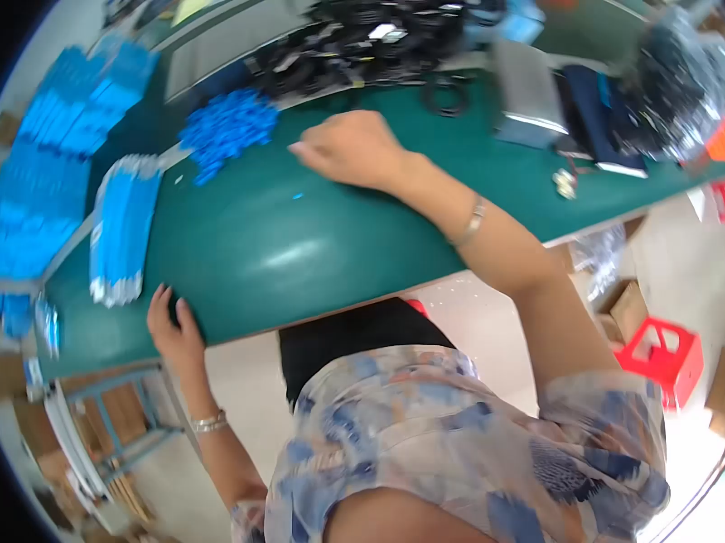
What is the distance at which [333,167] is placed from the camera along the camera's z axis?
26.3cm

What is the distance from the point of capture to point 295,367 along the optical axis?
0.454 m

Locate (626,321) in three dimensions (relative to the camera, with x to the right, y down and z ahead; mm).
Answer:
(1215, 239, 837)

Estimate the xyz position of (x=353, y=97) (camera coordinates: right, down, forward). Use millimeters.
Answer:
(-19, -243, 335)

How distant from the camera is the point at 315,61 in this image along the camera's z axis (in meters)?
0.272

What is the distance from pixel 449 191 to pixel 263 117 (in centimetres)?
27.6

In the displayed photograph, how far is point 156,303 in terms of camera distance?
0.309 m

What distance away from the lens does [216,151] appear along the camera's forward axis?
0.333 meters

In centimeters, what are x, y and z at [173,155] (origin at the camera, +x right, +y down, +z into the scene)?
(-30.7, -18.1, 34.0)

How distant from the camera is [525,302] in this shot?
0.910 ft

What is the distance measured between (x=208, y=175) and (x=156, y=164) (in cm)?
12.6

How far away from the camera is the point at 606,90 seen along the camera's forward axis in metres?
0.264

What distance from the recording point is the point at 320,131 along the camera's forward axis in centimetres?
24.9

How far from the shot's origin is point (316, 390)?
415 mm
